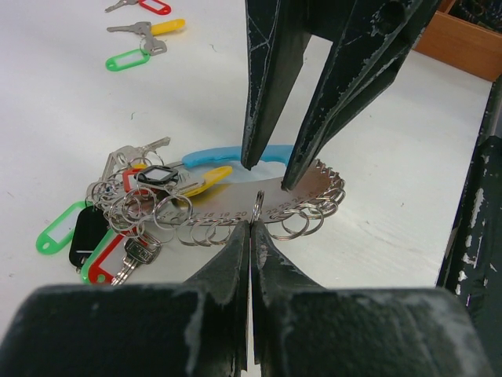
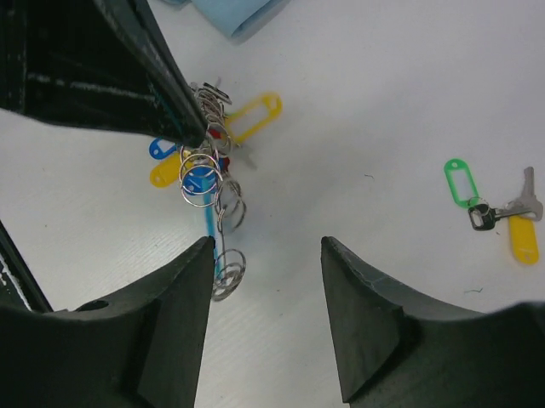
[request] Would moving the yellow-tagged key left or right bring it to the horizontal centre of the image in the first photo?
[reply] right
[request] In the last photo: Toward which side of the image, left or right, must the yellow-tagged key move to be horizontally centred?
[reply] left
